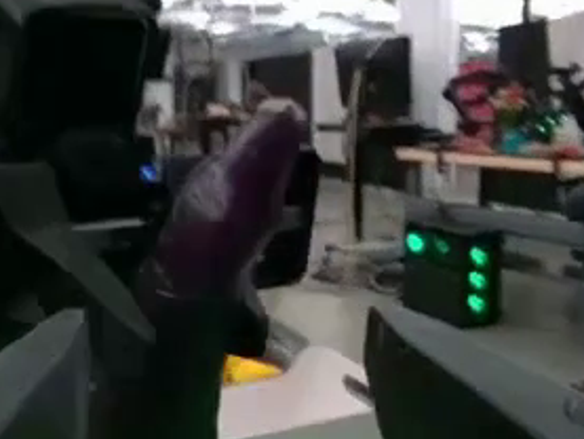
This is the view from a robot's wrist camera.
Q: does pixel (462, 323) sit further than 200 cm away from the lens
A: yes
Q: Estimate how far from the lens pixel (133, 345) is. Use centimeters.
A: 15.6
Q: How far does the camera sit from pixel (26, 81) (centimeters)?
A: 21.5
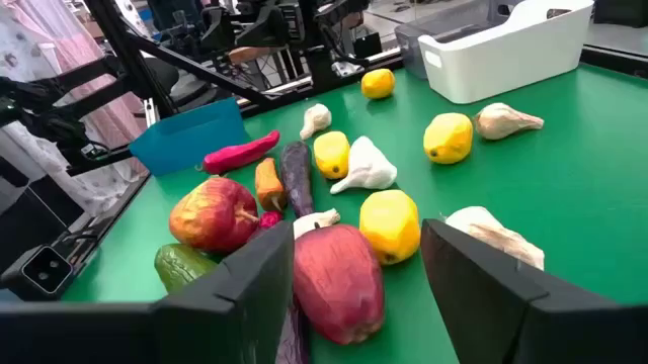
Q: does pixel (174, 163) sit further than 100 cm away from the lens
A: no
Q: Estimate how far from the lens pixel (468, 71) is. Use centimeters.
A: 44.5
Q: How far does the camera sit from pixel (119, 119) (centimeters)?
A: 298.1
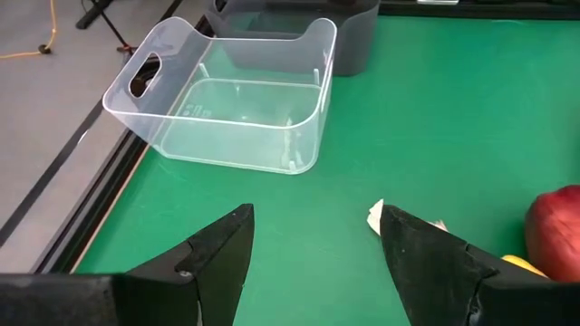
Q: does pixel (482, 13) sit further than 80 cm away from the lens
A: no
Q: Estimate how far from the lens pixel (33, 146) is. Use centimeters.
A: 152.1
Q: How far does the camera sit from pixel (407, 134) (centimeters)?
A: 29.7
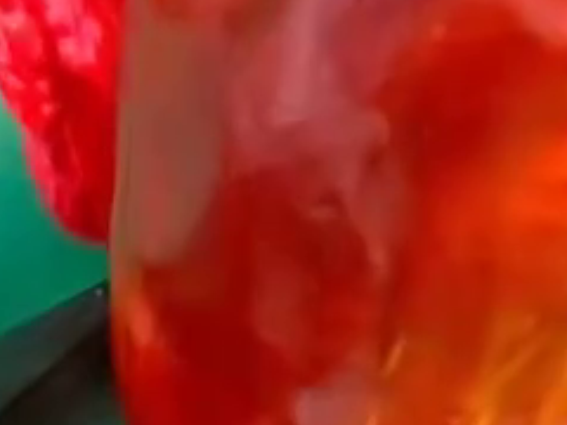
Q: does pixel (265, 173) sit further than 3.7 cm away from the lens
A: yes
Q: Estimate how far from the lens pixel (41, 109) is. Use centimeters.
A: 10.1
Q: How far does the camera sit from pixel (367, 416) (centimeters)?
A: 6.6
